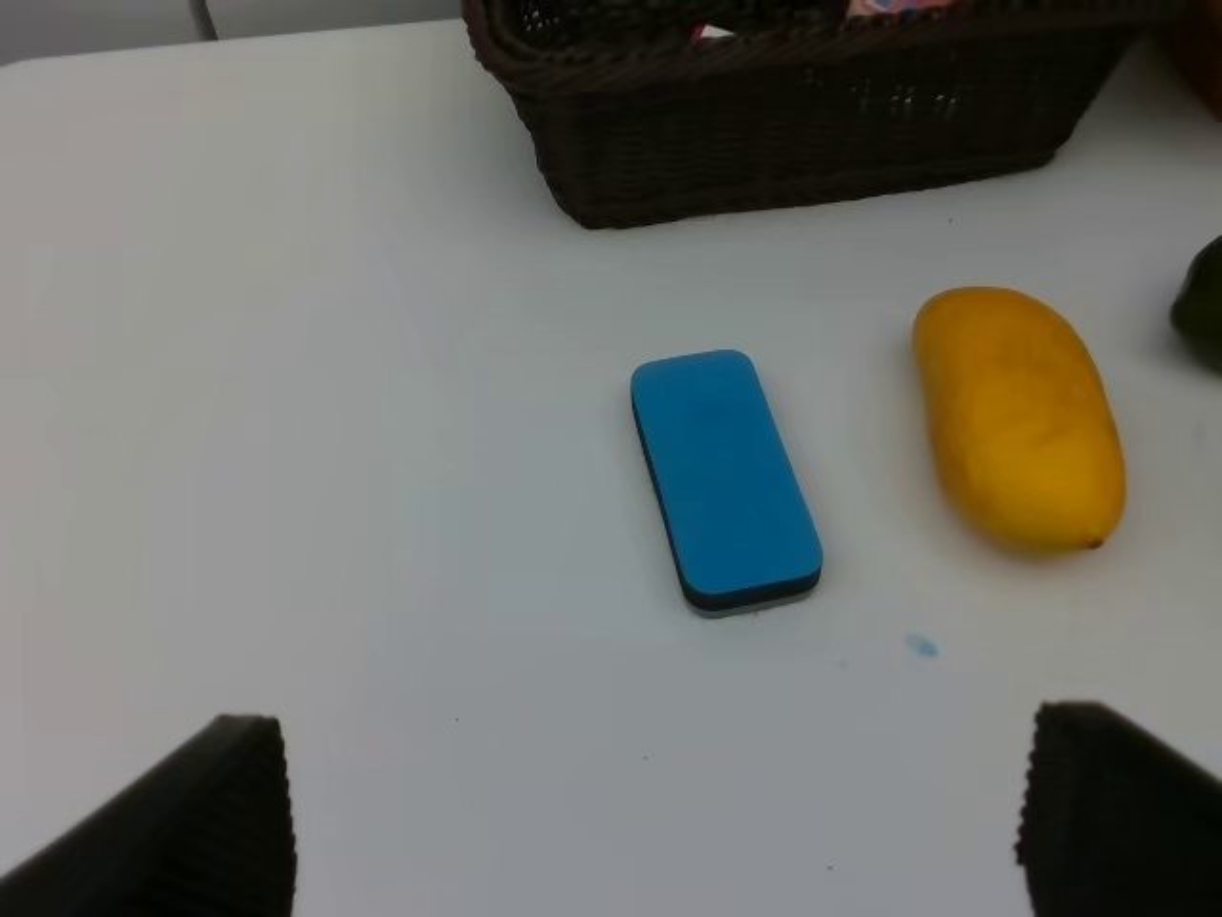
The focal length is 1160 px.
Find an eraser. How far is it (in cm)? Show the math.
Position in the image: (724, 480)
Opposite edges: (657, 499), (790, 462)
Apparent span = √((790 − 657)² + (499 − 462)²) = 138 px
Physical span ≈ 5.0 cm
Distance from the camera = focal length × physical span ÷ apparent span = 1160 × 5.0 ÷ 138 = 42.0 cm
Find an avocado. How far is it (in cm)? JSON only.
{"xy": [1203, 308], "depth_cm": 43.8}
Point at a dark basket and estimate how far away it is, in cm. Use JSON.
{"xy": [802, 134], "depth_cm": 48.8}
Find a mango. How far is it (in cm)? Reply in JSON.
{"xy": [1016, 419], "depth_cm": 38.7}
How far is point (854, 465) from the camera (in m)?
0.437
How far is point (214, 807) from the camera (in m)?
0.096
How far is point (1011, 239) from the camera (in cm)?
50.3
